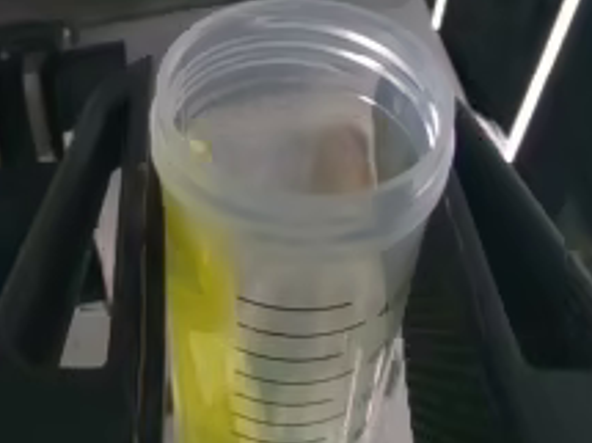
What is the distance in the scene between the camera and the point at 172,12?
3.285 metres

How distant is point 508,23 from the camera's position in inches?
226.91

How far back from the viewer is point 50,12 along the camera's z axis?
126.82 inches

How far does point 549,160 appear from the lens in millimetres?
5876

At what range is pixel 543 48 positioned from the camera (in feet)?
17.773

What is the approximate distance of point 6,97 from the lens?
8.887 ft

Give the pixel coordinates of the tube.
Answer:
(293, 295)

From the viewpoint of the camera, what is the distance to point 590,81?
524.3cm

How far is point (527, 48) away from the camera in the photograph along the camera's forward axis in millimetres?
5638
